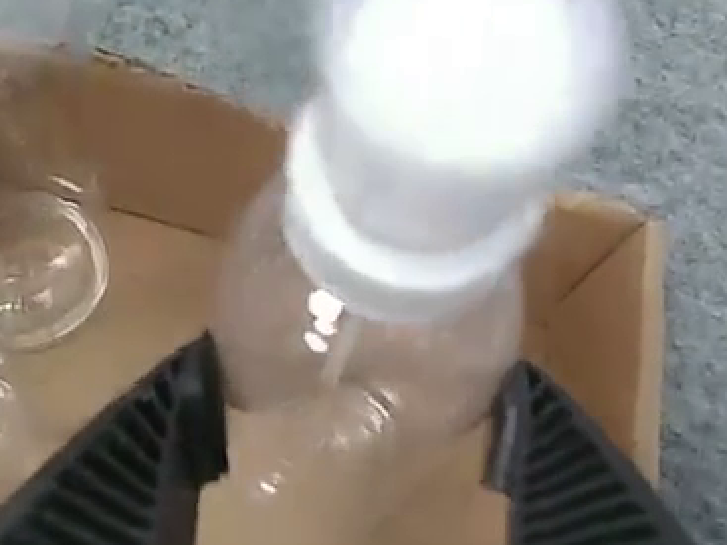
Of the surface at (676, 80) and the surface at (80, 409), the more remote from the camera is the surface at (676, 80).
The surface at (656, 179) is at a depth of 26.7 centimeters.
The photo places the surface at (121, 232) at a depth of 22.5 centimeters.
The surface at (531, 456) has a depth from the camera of 10.8 centimeters.
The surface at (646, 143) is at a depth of 27.1 centimeters.
